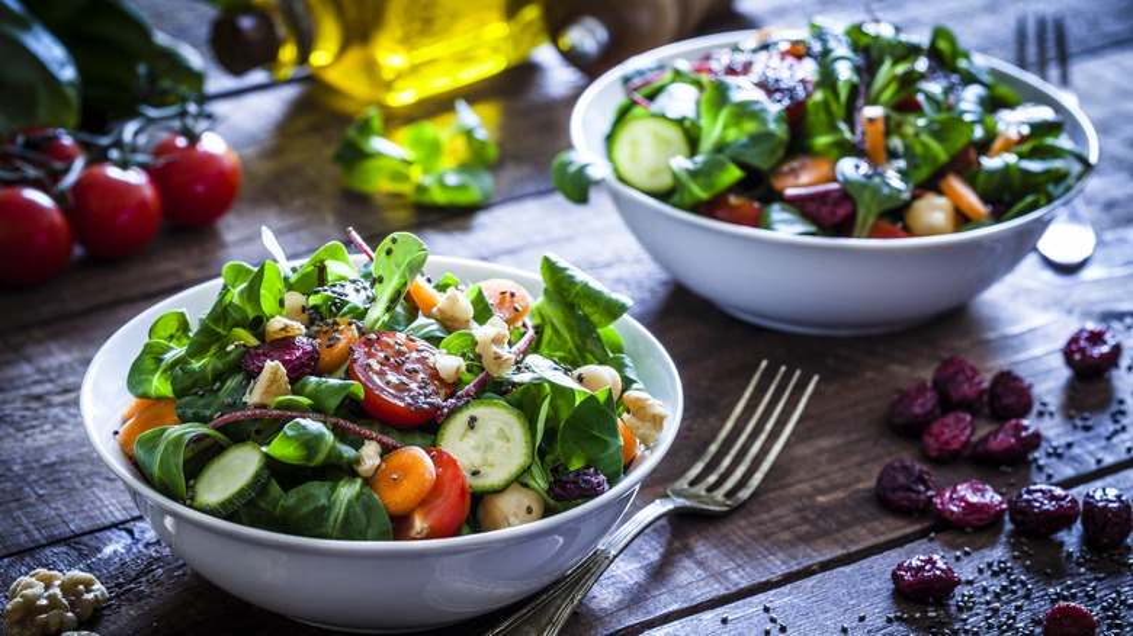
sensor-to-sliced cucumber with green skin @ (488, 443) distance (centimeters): 45.4
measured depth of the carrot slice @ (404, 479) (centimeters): 43.8
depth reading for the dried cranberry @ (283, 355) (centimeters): 45.9
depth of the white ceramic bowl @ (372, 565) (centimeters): 42.9
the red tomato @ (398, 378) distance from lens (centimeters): 45.7
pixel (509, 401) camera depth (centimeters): 46.9
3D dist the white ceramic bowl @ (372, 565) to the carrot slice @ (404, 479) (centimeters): 2.3
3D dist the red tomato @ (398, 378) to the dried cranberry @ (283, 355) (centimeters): 3.1
